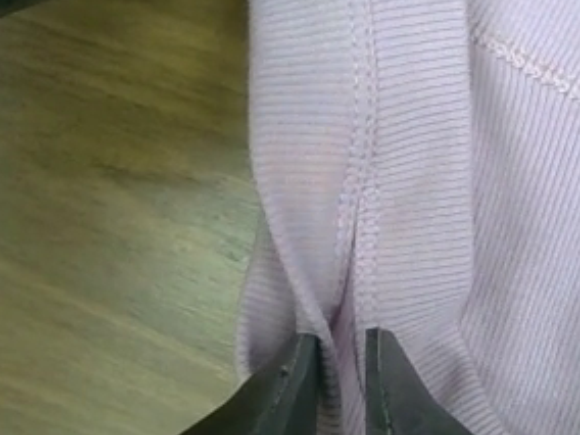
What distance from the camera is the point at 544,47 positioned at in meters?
0.167

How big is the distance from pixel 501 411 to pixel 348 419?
3.5 cm

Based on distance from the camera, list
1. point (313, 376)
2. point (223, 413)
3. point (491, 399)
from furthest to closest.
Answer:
point (491, 399) > point (313, 376) > point (223, 413)

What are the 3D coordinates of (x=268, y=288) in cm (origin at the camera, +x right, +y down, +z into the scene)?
(-0.4, 1.4, 15.7)

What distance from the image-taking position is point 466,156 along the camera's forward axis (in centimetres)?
15.0

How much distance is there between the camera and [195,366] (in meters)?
0.176

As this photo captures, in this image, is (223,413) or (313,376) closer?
(223,413)

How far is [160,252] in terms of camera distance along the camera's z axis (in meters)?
0.179

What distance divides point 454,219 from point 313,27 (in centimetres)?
4.4

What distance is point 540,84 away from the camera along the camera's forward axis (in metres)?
0.167

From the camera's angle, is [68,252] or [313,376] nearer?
[313,376]

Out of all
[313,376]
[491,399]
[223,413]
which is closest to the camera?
[223,413]

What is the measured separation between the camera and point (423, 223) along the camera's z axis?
151mm

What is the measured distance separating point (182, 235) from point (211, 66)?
0.038 meters

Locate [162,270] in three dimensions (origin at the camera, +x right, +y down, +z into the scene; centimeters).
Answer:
(-2.7, 1.2, 17.9)

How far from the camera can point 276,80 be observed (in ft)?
0.490

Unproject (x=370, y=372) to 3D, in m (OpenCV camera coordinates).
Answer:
(0.012, 0.024, 0.122)

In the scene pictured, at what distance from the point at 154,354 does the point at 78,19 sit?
3.00 inches

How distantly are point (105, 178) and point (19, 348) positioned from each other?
0.041 metres

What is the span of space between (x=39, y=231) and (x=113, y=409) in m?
0.042

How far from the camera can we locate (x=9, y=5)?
0.344 ft

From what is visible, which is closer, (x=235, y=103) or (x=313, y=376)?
(x=313, y=376)

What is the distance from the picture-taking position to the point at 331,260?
15.0 centimetres
